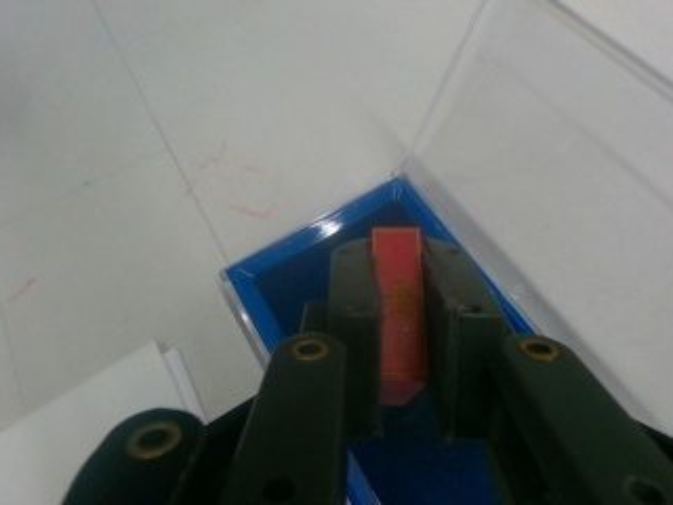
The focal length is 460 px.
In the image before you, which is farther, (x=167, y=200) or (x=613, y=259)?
(x=167, y=200)

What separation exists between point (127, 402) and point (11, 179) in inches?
5.33

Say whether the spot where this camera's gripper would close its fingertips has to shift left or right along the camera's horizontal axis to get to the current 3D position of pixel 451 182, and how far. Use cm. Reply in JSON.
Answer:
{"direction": "right", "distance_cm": 3.9}

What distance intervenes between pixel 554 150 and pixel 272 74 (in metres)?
0.150

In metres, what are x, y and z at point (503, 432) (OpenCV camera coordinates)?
(0.026, 0.028, 0.069)

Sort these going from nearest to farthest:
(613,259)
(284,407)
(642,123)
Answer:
(284,407) < (613,259) < (642,123)

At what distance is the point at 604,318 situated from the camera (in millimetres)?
173

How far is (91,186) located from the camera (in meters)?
0.223

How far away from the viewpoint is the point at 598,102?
22.3cm

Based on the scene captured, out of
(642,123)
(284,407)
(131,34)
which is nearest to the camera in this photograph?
(284,407)

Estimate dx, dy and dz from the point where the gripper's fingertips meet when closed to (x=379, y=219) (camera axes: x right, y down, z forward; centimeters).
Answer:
(0.4, -1.9, 7.1)

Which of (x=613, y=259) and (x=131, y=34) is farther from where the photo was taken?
(x=131, y=34)

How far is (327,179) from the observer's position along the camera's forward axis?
0.214 meters

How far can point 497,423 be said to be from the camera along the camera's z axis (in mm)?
71

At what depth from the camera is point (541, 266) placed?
0.185 metres

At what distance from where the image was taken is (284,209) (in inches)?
8.19

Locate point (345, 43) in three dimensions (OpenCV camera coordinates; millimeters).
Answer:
(6, -118, 257)

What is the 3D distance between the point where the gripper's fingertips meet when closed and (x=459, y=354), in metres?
0.039

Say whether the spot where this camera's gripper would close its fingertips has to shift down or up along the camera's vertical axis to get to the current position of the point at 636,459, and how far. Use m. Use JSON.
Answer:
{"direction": "down", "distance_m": 0.016}

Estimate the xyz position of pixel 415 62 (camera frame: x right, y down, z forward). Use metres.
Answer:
(0.043, -0.103, 0.246)

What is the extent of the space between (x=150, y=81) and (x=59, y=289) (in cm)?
12.4

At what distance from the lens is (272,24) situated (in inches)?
10.57

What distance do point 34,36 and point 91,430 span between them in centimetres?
24.1

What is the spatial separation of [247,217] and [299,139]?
0.161 feet

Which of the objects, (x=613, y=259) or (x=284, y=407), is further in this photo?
(x=613, y=259)

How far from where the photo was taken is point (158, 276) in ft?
0.648
